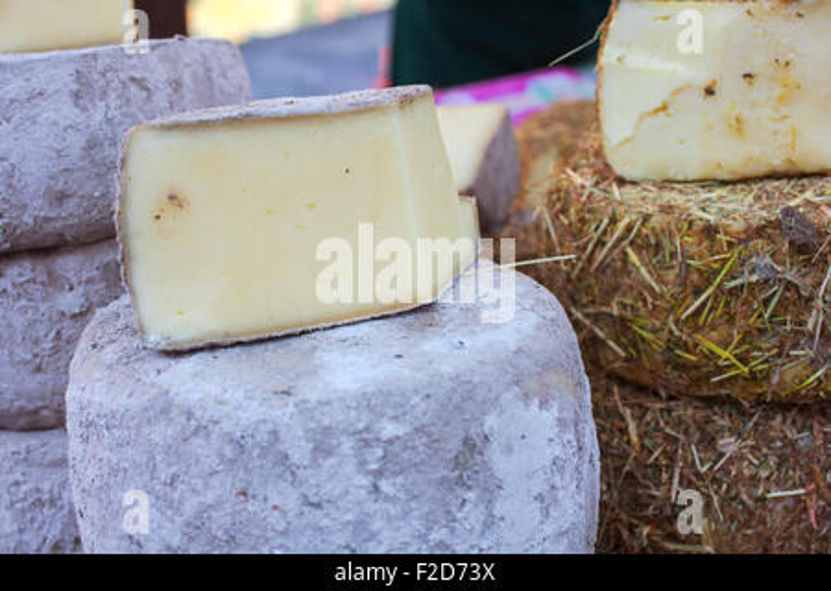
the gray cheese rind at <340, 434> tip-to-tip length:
8.5 inches
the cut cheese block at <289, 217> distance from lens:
24.7 inches
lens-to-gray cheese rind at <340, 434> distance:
22.4 inches
